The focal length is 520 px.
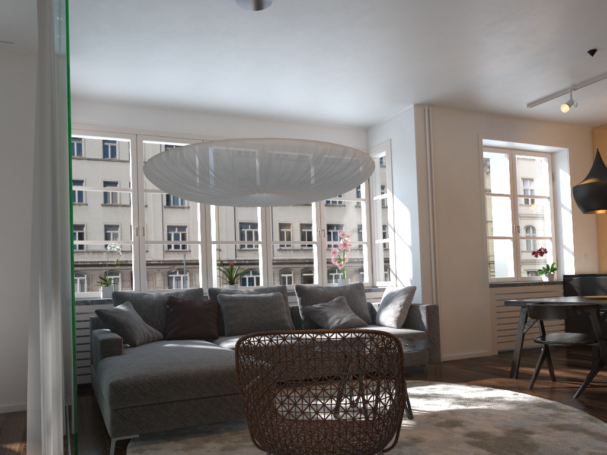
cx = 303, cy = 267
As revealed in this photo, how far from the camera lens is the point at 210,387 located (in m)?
3.02

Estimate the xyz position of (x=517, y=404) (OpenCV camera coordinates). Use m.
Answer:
(1.47, 0.95, 3.61)

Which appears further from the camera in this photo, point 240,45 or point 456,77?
point 456,77

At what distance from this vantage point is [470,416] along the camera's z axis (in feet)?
10.9

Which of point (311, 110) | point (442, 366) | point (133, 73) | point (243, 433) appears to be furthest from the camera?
point (311, 110)

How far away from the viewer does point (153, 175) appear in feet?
10.1

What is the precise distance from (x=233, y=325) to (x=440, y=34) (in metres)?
2.98

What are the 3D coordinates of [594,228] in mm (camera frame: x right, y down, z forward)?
(3784, -500, 6808)

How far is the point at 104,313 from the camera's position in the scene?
13.7 feet

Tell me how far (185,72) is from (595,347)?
458 centimetres

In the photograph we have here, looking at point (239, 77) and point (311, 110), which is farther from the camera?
point (311, 110)

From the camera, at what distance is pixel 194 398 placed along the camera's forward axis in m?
3.03

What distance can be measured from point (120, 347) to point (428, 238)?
341 centimetres

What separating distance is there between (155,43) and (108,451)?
9.79 ft

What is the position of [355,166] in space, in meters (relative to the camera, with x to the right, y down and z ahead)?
(0.30, -0.58, 3.03)

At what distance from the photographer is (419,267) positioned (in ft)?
18.5

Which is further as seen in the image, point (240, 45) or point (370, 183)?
point (370, 183)

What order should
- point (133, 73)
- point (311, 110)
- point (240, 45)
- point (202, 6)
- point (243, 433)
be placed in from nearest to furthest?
point (243, 433) → point (202, 6) → point (240, 45) → point (133, 73) → point (311, 110)

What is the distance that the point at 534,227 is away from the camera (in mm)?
48844

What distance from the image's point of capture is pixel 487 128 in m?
6.10

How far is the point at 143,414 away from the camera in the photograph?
2876 millimetres

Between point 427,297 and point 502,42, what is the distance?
2.56 metres

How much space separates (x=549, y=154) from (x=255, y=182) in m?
5.33
